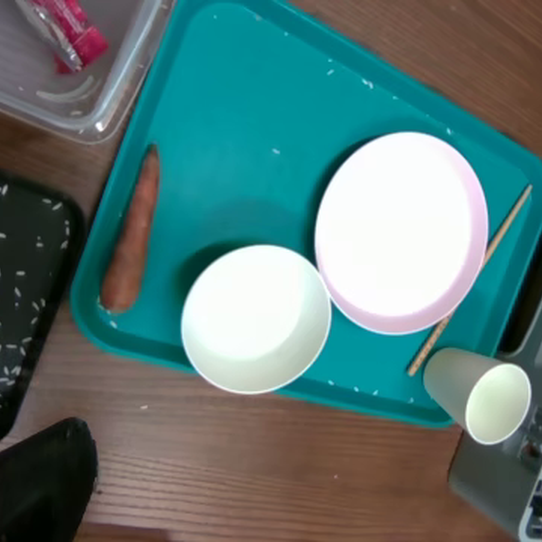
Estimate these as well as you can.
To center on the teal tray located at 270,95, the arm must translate left.
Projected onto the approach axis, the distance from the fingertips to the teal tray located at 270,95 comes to 35.1 centimeters.
